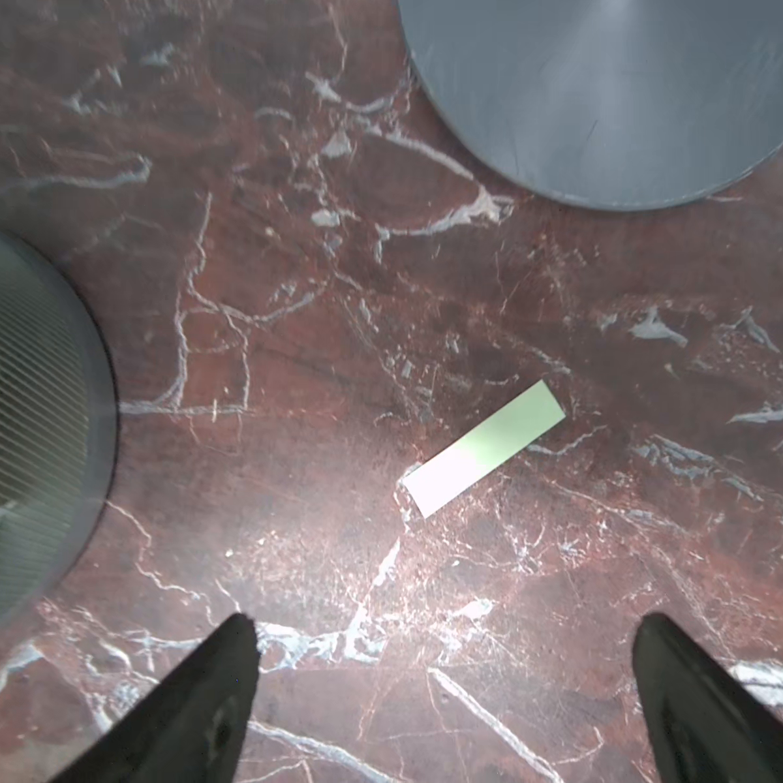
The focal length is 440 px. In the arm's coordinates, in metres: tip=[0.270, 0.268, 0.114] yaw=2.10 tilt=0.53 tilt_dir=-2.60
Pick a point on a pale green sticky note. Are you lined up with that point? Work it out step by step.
Pale green sticky note: pixel (530, 414)
Spot straight below the gripper: (449, 522)
Gap right in the image ≈ 0.037 m
Gap up in the image ≈ 0.046 m
Image right, in the arm's axes = (cos(yaw), sin(yaw)) = (cos(2.10), sin(2.10)) = (-0.505, 0.863)
Image up, in the arm's axes = (-sin(yaw), cos(yaw)) = (-0.863, -0.505)
Move = gap right · image right + gap up · image up = 0.037 · (-0.505, 0.863) + 0.046 · (-0.863, -0.505) = (-0.058, 0.009) m
Target = tip + move = (0.270, 0.268) + (-0.058, 0.009) = (0.212, 0.277) m
Length of the move = √((-0.058)² + 0.009²) = 0.059 m
Lined up (within 0.02 m)? 0.059 ≥ 0.02, so no
